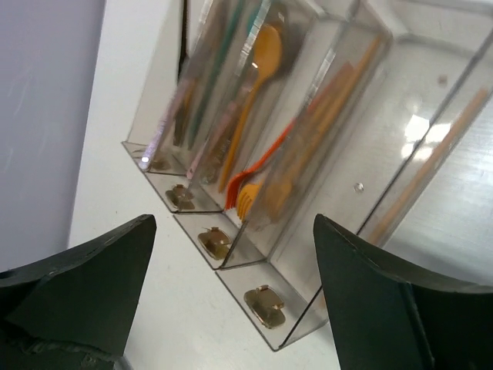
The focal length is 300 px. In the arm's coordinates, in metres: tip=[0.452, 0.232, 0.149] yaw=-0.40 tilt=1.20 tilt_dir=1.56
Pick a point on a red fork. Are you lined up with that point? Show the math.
Red fork: at (258, 165)
Where the gripper would land if it went straight down: (349, 228)
Gap right in the image ~ -0.088 m
Gap up in the image ~ 0.064 m
Image right, in the arm's axes = (cos(yaw), sin(yaw)) = (cos(-0.40), sin(-0.40)) = (0.921, -0.389)
Image up, in the arm's axes = (-sin(yaw), cos(yaw)) = (0.389, 0.921)
Move = gap right * image right + gap up * image up = -0.088 * (0.921, -0.389) + 0.064 * (0.389, 0.921) = (-0.056, 0.093) m
Target = tip + move = (0.452, 0.232) + (-0.056, 0.093) = (0.396, 0.325) m
Length of the move = sqrt((-0.056)**2 + 0.093**2) = 0.109 m
Lined up (within 0.02 m)? 0.109 >= 0.02, so no
